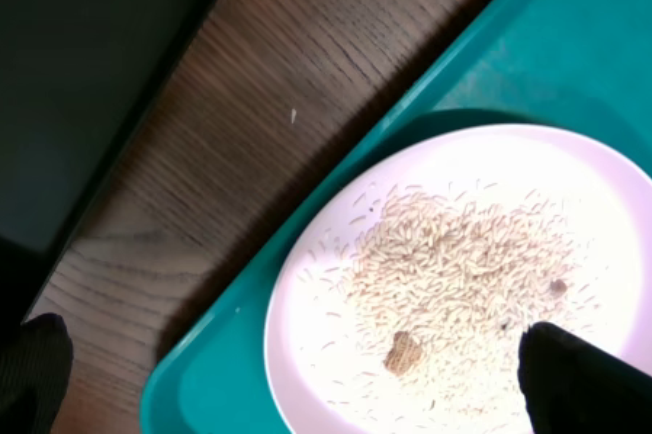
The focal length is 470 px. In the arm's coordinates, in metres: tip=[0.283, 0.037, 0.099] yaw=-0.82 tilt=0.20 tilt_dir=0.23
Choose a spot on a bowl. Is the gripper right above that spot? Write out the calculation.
Bowl: pixel (530, 158)
Where the gripper would land: (272, 182)
Gap right in the image ≈ 0.104 m
Gap up in the image ≈ 0.013 m
Image right, in the arm's axes = (cos(yaw), sin(yaw)) = (cos(-0.82), sin(-0.82)) = (0.682, -0.731)
Image up, in the arm's axes = (-sin(yaw), cos(yaw)) = (0.731, 0.682)
Move = gap right · image right + gap up · image up = 0.104 · (0.682, -0.731) + 0.013 · (0.731, 0.682) = (0.080, -0.067) m
New position = tip + move = (0.283, 0.037) + (0.080, -0.067) = (0.363, -0.030) m
Length of the move = √(0.080² + (-0.067)²) = 0.104 m
Lined up (within 0.02 m)? 0.104 ≥ 0.02, so no
